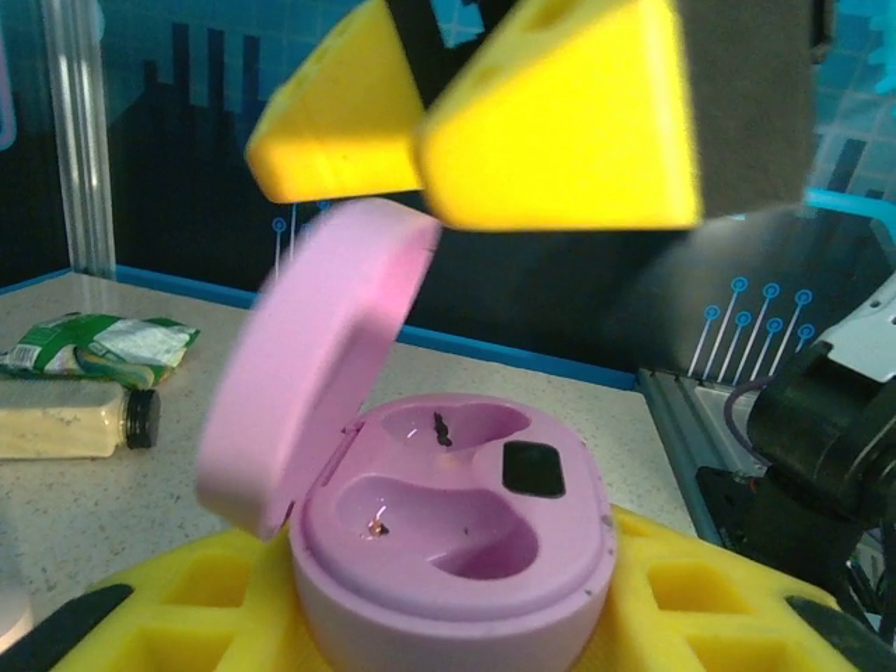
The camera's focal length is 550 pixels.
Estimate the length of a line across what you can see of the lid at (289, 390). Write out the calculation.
Real size ≈ 4.1 cm
Opposite edges: (224, 515), (388, 202)
Size in pixels = √((388 - 224)² + (515 - 202)²) = 353 px
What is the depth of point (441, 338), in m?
0.70
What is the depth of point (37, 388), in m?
0.36
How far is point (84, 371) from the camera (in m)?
0.40
